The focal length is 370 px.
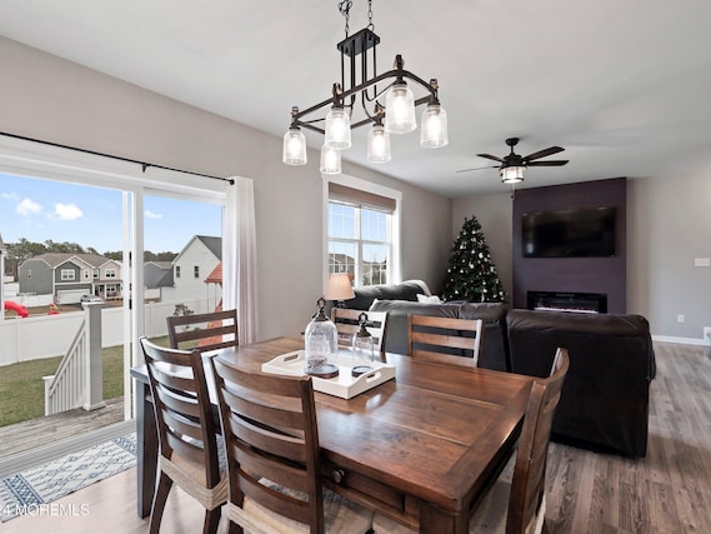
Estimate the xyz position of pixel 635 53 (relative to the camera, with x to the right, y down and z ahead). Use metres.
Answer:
(1.76, -1.34, 2.27)

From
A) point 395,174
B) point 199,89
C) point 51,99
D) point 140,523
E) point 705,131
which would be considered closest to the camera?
point 140,523

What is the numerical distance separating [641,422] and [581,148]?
3.22 meters

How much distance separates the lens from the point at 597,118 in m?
3.33

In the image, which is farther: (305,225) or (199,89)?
(305,225)

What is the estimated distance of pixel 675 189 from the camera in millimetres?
5508

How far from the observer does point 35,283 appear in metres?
2.42

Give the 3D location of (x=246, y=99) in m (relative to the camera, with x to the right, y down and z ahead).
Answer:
(-0.87, -1.35, 2.98)

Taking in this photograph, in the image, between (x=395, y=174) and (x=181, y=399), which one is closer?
(x=181, y=399)

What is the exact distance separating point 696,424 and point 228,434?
11.3 ft

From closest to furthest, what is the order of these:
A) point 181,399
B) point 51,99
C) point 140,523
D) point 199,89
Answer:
point 181,399 → point 140,523 → point 51,99 → point 199,89

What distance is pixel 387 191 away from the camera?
18.3 ft

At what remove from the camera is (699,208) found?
5.33 m

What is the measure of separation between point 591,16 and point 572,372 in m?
2.07

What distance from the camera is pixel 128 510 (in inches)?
77.8

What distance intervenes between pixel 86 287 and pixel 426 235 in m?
5.22

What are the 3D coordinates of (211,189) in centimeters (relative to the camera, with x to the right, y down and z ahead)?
(-124, -67, 323)

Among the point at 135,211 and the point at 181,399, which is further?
the point at 135,211

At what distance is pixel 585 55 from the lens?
2309mm

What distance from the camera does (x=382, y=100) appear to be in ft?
9.49

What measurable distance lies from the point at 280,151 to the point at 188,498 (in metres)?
3.08

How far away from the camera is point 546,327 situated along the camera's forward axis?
7.96 feet

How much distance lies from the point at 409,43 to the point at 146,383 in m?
2.35
